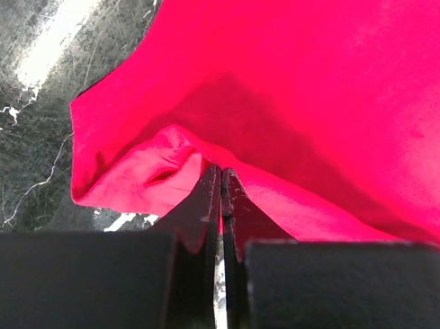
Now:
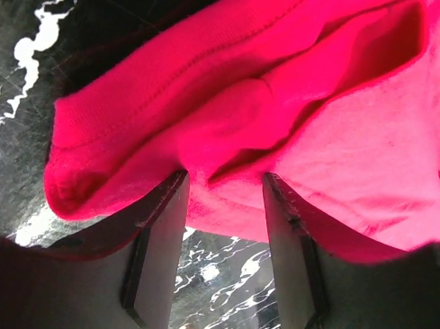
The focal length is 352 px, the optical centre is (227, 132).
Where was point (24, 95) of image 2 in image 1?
[40, 87]
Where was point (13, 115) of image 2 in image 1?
[35, 99]
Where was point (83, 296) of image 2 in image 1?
on the gripper
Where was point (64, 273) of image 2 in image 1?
on the gripper
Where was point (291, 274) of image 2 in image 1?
on the gripper
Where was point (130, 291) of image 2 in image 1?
on the gripper
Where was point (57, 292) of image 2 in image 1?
on the gripper
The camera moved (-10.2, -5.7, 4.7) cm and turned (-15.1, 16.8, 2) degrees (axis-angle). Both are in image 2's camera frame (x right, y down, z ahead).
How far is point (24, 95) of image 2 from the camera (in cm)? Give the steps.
In image 1: (40, 87)
Lens distortion: small
With the camera's turn undone = (40, 87) rotated by (15.1, -16.8, -2) degrees = (-152, -28)
Shift in x = -152 − 24 = -176 px
Pixels from centre = -152 − 227 = -379 px
Depth = (focal length × move right − pixels from centre × move ahead) / shift = (352 × (-10.2) − (-379) × 4.7) / (-176) = (-3590.4 − (-1781.3)) / (-176) = -1809.1 / (-176) = 10.3 cm
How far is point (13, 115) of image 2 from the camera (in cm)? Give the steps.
In image 1: (35, 99)
Lens distortion: small
With the camera's turn undone = (35, 99) rotated by (15.1, -16.8, -2) degrees = (-156, -11)
Shift in x = -156 − 13 = -169 px
Pixels from centre = -156 − 227 = -383 px
Depth = (focal length × move right − pixels from centre × move ahead) / shift = (352 × (-10.2) − (-383) × 4.7) / (-169) = (-3590.4 − (-1800.1)) / (-169) = -1790.3 / (-169) = 10.6 cm
